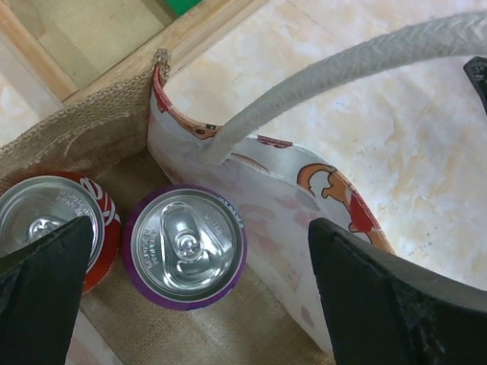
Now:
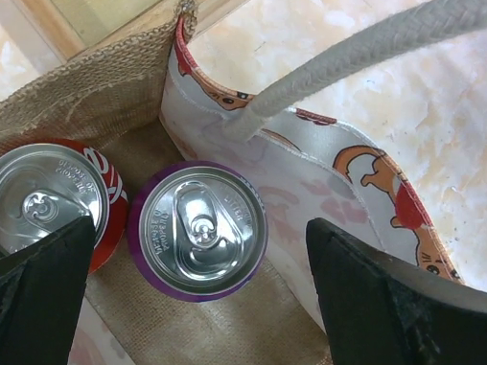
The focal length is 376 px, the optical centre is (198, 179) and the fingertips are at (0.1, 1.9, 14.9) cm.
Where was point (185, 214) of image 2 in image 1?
[171, 232]
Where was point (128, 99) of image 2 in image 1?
[118, 133]
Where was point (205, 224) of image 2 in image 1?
[189, 239]
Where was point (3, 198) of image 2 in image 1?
[11, 226]
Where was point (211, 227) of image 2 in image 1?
[194, 242]
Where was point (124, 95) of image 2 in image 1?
[113, 130]
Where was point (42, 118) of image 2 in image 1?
[44, 153]
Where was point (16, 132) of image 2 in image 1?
[22, 167]
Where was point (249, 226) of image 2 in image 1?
[228, 239]
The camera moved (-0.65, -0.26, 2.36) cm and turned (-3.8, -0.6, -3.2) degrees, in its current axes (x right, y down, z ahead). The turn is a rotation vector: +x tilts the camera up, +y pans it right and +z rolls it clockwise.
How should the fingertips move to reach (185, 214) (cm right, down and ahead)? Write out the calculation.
In image 1: (171, 232)
Lens distortion: small
Without the rotation = (171, 232) rotated by (3.8, 0.6, 3.2) degrees = (173, 205)
Disparity in x = 173 - 185 = -12 px
Pixels from centre = 173 - 198 = -25 px
Depth = (focal length * move right - pixels from centre * move ahead) / disparity = (376 * (-0.65) - (-25) * 2.36) / (-12) = (-244.4 - (-59)) / (-12) = -185.4 / (-12) = 15.5 cm
Right of the camera = (x - centre x) * depth / focal length = (185 - 198) * 15.5 / 376 = -0.5 cm
Down from the camera = (y - centre y) * depth / focal length = (214 - 179) * 15.5 / 376 = 1.4 cm
Offset = (right, down, depth) - fingertips = (-0.5, 1.4, 15.5) - (0.1, 1.9, 14.9) = (-0.6, -0.5, 0.6) cm
Between the fingers? maybe
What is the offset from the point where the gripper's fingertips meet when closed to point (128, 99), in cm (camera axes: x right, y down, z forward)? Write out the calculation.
In image 1: (118, 133)
Lens distortion: small
Without the rotation = (118, 133) rotated by (3.8, 0.6, 3.2) degrees = (125, 103)
Disparity in y = 103 - 99 = 4 px, too small to triangulate
Depth by eye ~ 17.7 cm
Right of the camera = (x - centre x) * depth / focal length = (128 - 198) * 17.7 / 376 = -3.3 cm
Down from the camera = (y - centre y) * depth / focal length = (99 - 179) * 17.7 / 376 = -3.8 cm
Offset = (right, down, depth) - fingertips = (-3.3, -3.8, 17.7) - (0.1, 1.9, 14.9) = (-3.4, -5.7, 2.8) cm
Between the fingers? no
